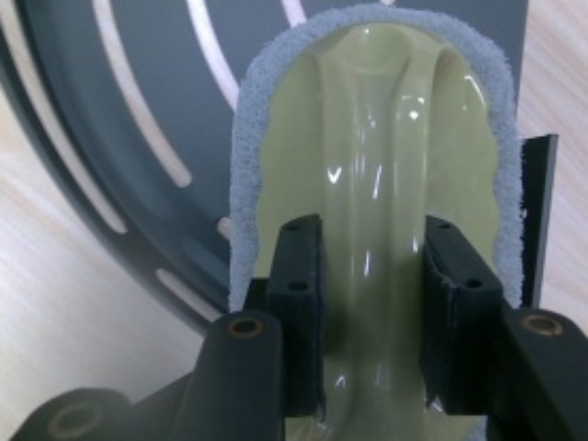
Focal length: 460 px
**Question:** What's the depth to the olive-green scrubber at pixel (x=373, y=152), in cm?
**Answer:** ~8.7 cm.

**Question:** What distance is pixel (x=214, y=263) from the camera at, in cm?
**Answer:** ~21.6 cm.

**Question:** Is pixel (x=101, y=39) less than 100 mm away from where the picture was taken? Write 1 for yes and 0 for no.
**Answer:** 0

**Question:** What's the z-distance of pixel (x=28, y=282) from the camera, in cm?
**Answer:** ~22.2 cm.

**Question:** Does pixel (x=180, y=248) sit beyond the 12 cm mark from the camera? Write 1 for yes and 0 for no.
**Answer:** 1

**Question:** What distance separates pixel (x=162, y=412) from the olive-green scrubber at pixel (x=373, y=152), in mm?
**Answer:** ~56 mm.

